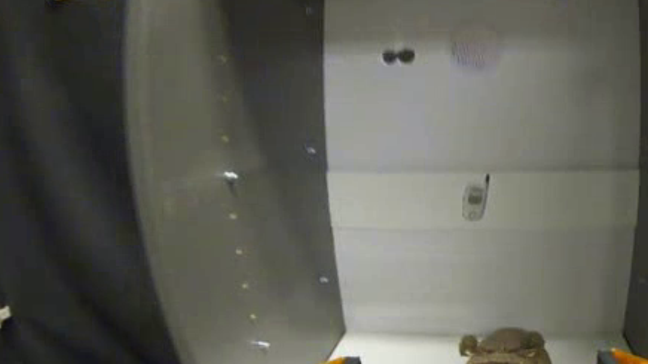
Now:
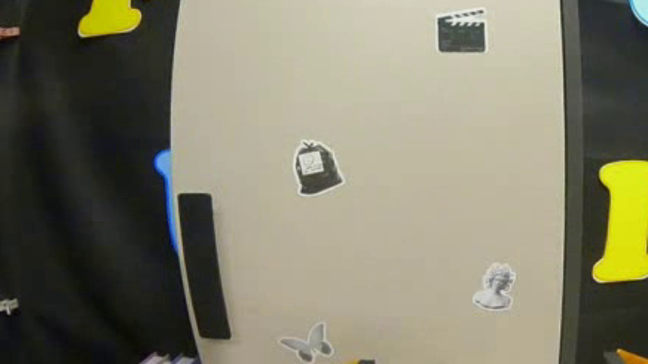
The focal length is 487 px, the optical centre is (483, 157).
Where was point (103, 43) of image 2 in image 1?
[79, 3]
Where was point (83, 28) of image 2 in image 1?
out of view
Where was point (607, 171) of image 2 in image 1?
out of view
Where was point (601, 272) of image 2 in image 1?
out of view
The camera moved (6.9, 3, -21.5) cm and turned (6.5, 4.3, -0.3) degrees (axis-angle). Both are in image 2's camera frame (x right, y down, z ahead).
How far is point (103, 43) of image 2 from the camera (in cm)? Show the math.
Same point in image 1: (79, 3)
Lens distortion: too large to triangulate
Depth by eye ≈ 76.1 cm
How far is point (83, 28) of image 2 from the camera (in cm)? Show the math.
Same point in image 1: out of view, so can't triangulate
Depth by eye ≈ 74.7 cm
